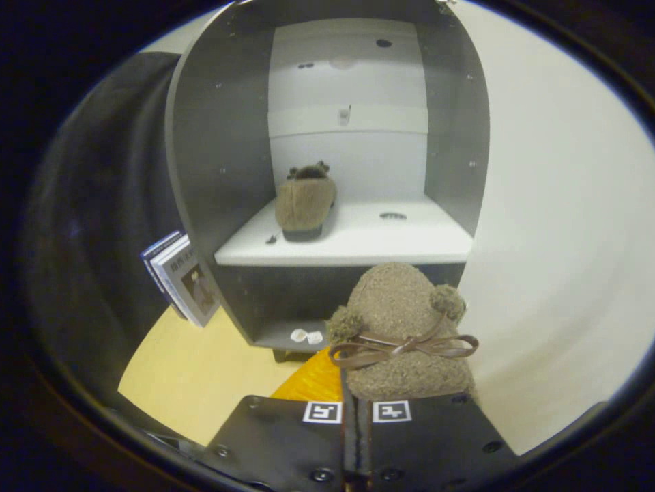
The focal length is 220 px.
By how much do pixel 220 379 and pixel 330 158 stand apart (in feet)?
2.06

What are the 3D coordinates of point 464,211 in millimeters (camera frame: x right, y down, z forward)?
(195, -60, 276)

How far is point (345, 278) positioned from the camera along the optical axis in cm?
50.8

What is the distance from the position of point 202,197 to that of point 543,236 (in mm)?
360

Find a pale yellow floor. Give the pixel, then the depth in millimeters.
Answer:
(194, 376), 388 millimeters

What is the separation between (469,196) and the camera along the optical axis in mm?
254

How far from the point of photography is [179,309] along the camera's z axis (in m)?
0.54

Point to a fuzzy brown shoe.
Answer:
[402, 328]

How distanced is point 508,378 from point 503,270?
0.13 meters

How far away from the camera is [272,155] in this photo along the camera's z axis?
1.519 ft

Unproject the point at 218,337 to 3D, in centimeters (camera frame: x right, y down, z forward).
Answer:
(-30.6, 27.8, 51.2)

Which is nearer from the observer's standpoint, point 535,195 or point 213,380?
point 535,195

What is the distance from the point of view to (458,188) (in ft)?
0.94

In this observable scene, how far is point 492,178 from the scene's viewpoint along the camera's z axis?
0.18 metres

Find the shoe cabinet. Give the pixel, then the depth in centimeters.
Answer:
(215, 171), 26.8 centimeters

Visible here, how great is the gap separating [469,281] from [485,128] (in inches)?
8.81

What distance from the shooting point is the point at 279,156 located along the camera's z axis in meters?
0.46

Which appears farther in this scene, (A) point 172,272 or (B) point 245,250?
(A) point 172,272

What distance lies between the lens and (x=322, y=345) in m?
0.34

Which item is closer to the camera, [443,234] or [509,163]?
[509,163]
